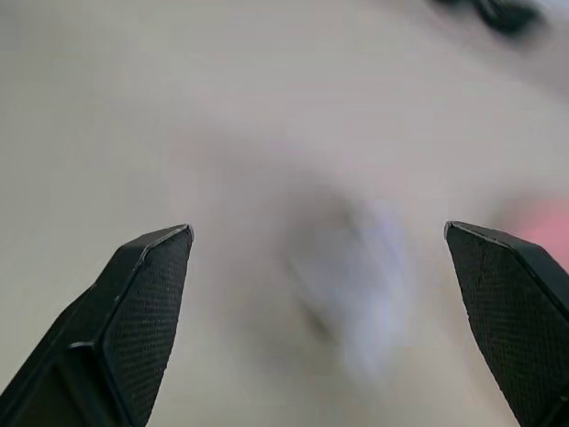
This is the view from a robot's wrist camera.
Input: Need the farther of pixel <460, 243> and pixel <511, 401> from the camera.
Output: pixel <460, 243>
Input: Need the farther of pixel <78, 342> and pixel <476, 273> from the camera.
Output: pixel <476, 273>
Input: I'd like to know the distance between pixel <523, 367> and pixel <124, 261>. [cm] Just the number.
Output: 8.0
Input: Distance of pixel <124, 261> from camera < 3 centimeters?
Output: No.
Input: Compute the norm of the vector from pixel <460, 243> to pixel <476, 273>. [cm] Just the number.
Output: 1.0
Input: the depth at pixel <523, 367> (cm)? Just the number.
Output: 6.9
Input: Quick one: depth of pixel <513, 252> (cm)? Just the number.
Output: 7.3
